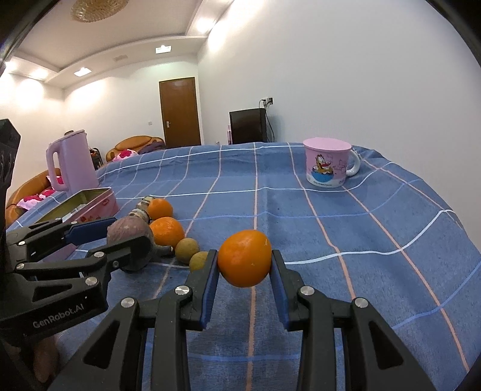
width across the orange at <244, 255> ... 3.2 centimeters.
farther from camera (the orange at <244, 255> vs the blue checked cloth at <379, 238>) ... The blue checked cloth.
3D distance between the blue checked cloth at <379, 238> and the orange at <244, 255> ... 18.7 centimeters.
